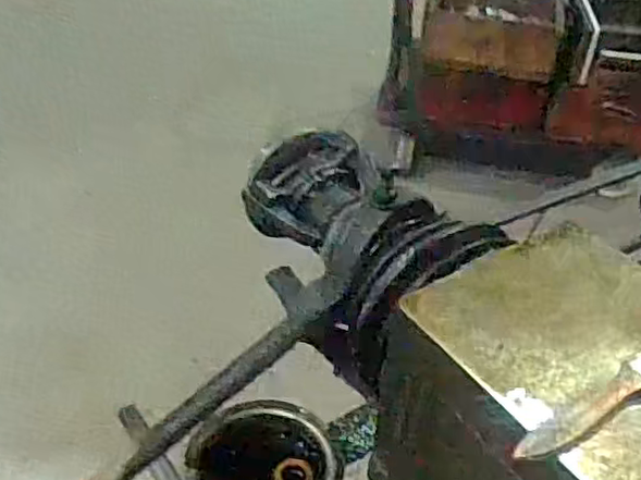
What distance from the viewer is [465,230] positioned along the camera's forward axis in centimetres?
51.3

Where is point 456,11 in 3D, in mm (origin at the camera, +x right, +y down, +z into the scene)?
(399, -666, 2186)

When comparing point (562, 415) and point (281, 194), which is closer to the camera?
point (562, 415)

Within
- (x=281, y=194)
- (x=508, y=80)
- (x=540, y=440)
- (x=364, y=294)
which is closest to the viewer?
(x=540, y=440)

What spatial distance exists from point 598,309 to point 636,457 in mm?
107

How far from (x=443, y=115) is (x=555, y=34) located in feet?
1.276

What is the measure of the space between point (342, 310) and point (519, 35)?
1.810 m

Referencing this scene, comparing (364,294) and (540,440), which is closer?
(540,440)

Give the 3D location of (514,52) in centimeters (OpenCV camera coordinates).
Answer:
(55.9, -53.7, 214.1)

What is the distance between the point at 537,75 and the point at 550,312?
6.012 feet

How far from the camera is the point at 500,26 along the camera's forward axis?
2.149 metres

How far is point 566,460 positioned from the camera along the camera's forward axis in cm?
34.2

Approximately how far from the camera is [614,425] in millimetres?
362

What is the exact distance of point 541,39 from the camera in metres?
2.099

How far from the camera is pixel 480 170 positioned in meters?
2.248

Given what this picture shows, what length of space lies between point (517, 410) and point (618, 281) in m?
0.137

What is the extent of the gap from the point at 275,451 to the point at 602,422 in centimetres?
34.7

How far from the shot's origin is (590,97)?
79.84 inches

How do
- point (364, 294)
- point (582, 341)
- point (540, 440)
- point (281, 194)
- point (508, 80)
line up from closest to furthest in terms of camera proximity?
point (540, 440), point (582, 341), point (364, 294), point (281, 194), point (508, 80)

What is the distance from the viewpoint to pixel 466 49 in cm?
220.0

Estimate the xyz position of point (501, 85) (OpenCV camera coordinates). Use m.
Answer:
(0.533, -0.453, 2.180)

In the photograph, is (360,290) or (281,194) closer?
(360,290)

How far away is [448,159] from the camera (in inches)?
90.17
